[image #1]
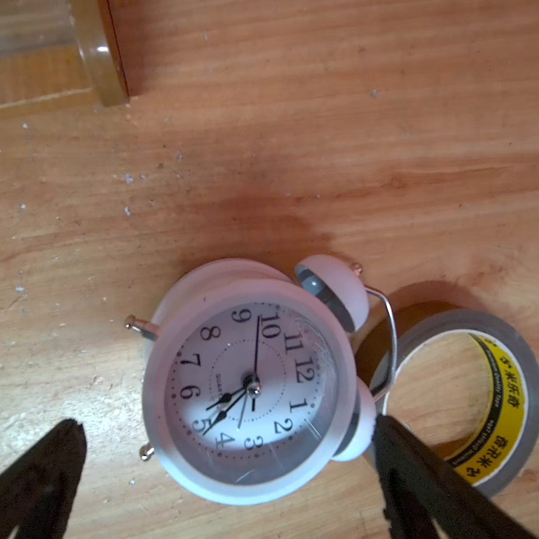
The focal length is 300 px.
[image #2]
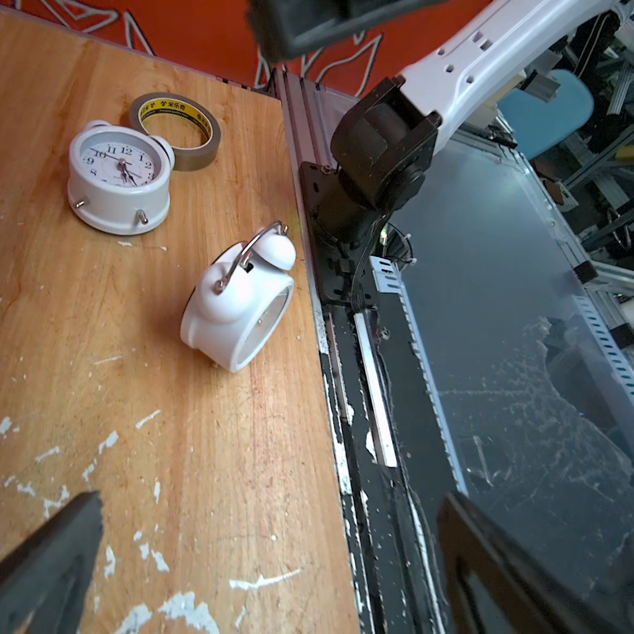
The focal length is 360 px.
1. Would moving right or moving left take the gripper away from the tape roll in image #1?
Left.
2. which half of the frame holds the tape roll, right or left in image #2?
Left.
